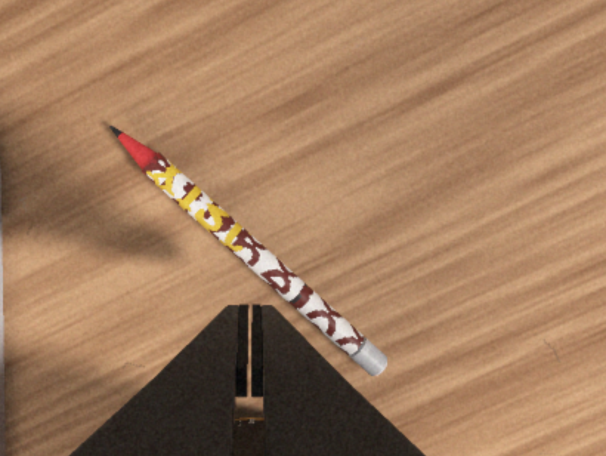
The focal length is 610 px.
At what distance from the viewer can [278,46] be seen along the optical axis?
0.176 metres

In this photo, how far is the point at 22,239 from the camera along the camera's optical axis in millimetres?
188

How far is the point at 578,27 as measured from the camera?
179 mm

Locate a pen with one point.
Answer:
[254,255]

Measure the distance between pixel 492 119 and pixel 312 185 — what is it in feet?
0.188

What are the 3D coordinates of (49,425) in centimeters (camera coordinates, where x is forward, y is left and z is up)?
(20.5, 8.5, -6.6)

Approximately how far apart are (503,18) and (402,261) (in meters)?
0.078

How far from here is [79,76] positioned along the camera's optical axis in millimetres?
175

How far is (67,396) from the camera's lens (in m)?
0.202

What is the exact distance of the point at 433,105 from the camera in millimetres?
183

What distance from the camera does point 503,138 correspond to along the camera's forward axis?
0.187 meters

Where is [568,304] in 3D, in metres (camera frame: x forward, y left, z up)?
(0.201, -0.083, -0.023)

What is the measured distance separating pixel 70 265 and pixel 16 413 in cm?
5.6

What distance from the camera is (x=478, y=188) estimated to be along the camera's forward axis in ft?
0.624
